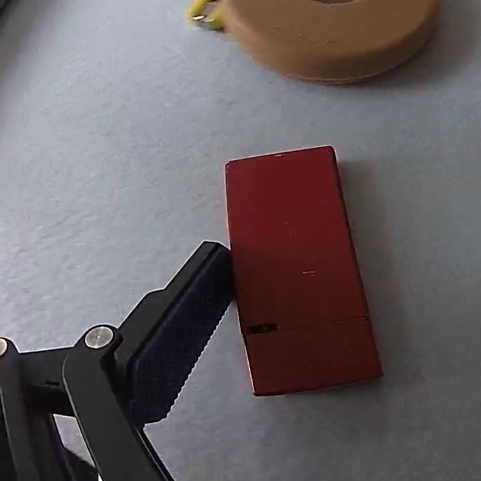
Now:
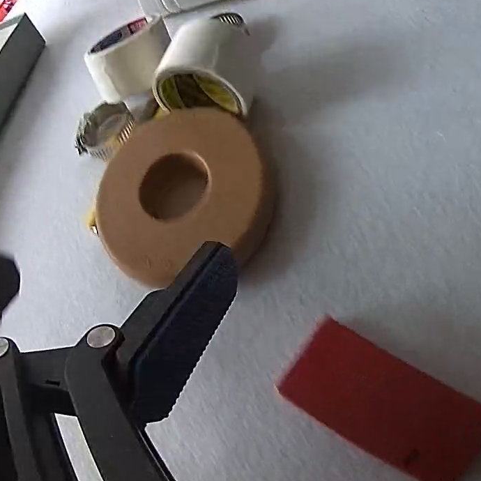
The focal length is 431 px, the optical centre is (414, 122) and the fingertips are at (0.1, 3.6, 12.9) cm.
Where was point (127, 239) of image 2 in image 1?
[269, 10]
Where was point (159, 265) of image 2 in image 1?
[317, 42]
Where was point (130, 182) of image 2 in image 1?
out of view
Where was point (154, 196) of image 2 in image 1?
out of view
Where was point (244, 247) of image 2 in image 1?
[402, 48]
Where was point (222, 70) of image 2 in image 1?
out of view
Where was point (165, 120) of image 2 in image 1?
out of view
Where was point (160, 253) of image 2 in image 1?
[314, 28]
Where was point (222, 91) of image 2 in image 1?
out of view
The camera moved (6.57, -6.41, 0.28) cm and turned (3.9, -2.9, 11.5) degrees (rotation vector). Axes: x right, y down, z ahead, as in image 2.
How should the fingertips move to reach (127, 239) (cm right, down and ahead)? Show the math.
In image 1: (269, 10)
Lens distortion: too large to triangulate
Depth ≈ 13.9 cm
Right of the camera ≈ -11.4 cm
Down from the camera ≈ 4.7 cm
Offset = (right, down, depth) - fingertips = (-11.4, 4.7, 13.9) - (0.1, 3.6, 12.9) = (-11.5, 1.1, 1.0) cm
Would the fingertips close on that exact spot? no
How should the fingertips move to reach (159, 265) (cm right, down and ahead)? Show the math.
In image 1: (317, 42)
Lens distortion: too large to triangulate
Depth ≈ 13.5 cm
Right of the camera ≈ -9.6 cm
Down from the camera ≈ 5.4 cm
Offset = (right, down, depth) - fingertips = (-9.6, 5.4, 13.5) - (0.1, 3.6, 12.9) = (-9.7, 1.8, 0.6) cm
Would the fingertips close on that exact spot? no
